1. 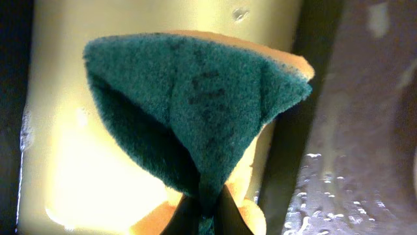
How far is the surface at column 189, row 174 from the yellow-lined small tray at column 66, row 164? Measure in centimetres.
12.1 cm
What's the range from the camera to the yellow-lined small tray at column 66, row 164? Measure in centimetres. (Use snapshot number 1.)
15.4 cm
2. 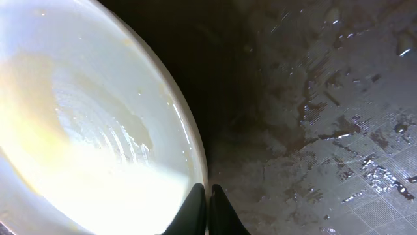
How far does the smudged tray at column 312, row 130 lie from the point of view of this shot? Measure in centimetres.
8.4 cm
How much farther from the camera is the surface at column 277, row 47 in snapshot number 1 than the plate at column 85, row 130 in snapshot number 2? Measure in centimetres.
2.6 cm
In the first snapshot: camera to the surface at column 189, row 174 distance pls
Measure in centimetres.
8.3 cm
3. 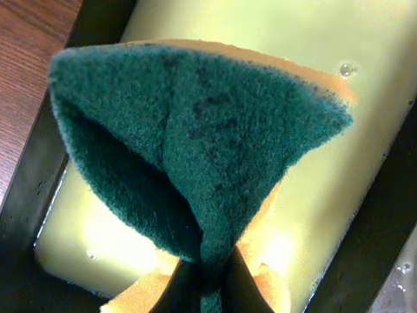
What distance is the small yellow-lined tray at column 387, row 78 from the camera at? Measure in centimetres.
16.8 cm
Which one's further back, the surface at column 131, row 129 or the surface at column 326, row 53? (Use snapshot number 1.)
the surface at column 326, row 53
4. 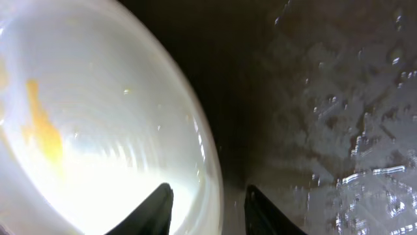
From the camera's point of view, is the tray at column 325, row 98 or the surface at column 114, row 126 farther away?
the surface at column 114, row 126
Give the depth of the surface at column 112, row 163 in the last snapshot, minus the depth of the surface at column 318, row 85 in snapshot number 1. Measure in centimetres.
-3.5 cm
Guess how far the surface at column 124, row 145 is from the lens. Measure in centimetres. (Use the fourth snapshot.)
11.2 cm
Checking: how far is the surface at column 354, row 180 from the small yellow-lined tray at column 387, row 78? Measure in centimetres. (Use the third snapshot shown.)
6.5 cm
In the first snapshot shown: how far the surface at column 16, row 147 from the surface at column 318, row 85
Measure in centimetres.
21.9 cm
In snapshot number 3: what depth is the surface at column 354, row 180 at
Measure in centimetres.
17.5 cm
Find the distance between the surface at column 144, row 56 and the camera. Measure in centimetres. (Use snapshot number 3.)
7.2 cm
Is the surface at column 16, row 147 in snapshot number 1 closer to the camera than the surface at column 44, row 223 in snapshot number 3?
yes
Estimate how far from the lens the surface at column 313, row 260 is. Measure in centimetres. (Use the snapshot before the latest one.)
18.0 cm
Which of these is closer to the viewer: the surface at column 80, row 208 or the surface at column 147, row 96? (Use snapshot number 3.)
the surface at column 147, row 96
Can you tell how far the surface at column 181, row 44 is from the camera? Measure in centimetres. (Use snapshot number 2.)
8.8 cm
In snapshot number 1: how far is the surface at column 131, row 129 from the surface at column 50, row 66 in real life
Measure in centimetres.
11.0 cm
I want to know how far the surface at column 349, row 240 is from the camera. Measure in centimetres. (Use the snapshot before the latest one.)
17.5 cm
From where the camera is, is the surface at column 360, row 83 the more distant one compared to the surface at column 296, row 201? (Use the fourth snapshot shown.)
no
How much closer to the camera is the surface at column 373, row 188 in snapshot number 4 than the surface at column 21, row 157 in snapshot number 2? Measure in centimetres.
6.8 cm
